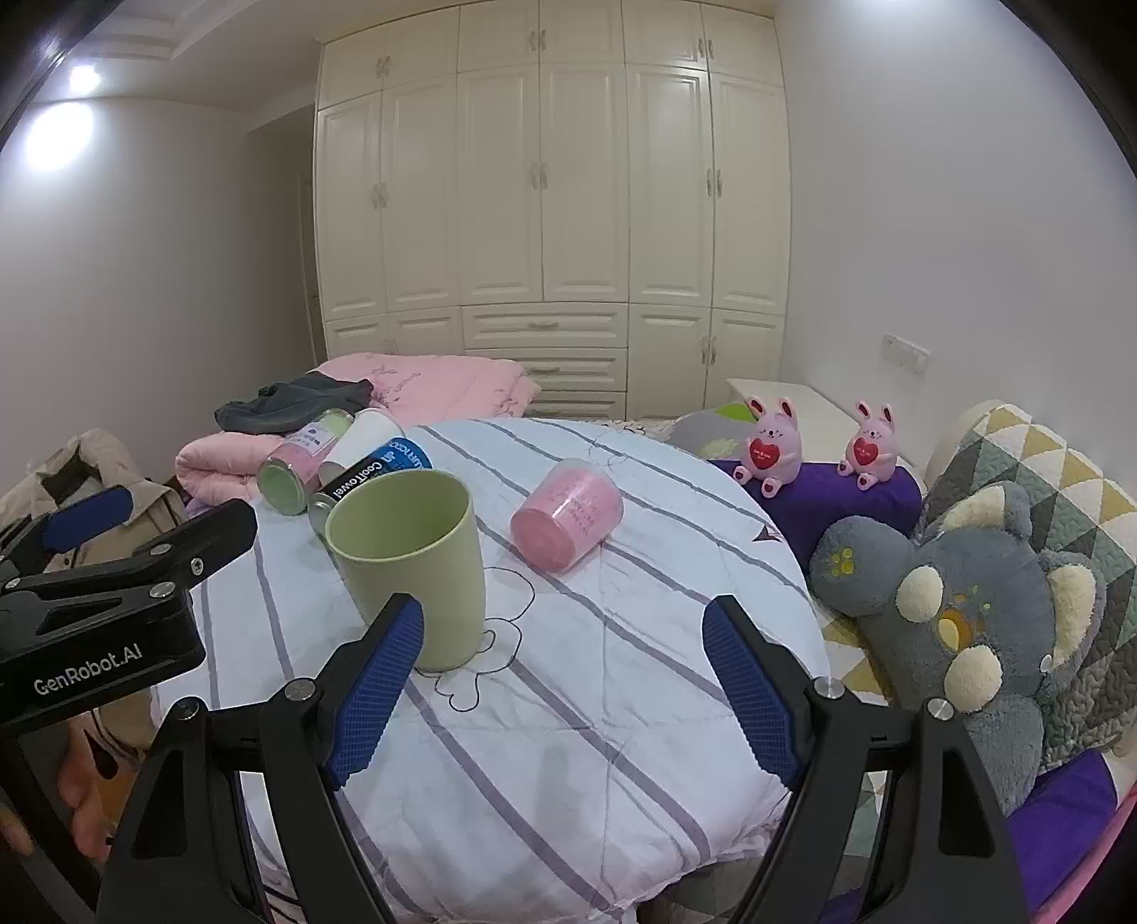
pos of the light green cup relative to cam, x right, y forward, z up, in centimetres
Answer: (-9.3, 24.9, -2.8)
